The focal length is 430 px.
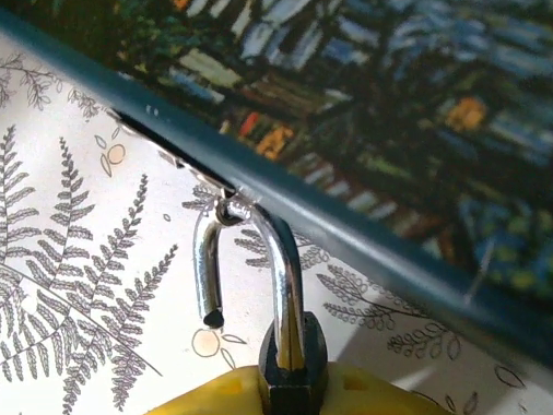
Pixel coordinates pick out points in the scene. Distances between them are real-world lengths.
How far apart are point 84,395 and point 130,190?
0.065 metres

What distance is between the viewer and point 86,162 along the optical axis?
153mm

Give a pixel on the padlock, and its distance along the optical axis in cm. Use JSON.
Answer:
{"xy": [289, 348], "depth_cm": 7.7}

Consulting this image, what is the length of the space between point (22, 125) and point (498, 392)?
0.606ft

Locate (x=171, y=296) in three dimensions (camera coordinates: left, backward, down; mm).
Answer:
(31, -125, 26)

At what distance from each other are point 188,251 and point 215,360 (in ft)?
0.108

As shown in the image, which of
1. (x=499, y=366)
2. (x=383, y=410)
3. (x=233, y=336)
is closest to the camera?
(x=383, y=410)

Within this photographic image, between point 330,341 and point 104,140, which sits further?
point 104,140

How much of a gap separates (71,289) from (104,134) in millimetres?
55

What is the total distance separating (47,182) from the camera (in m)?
0.156

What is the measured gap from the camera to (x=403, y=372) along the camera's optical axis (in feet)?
0.323

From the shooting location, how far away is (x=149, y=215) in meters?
0.137

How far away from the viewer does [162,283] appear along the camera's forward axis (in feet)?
0.419

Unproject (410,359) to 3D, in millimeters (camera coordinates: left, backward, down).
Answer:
(-32, -99, 36)

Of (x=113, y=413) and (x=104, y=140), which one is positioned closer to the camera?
(x=113, y=413)

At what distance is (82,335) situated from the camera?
5.18 inches

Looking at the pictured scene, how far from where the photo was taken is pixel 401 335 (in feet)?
0.332

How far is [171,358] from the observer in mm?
119
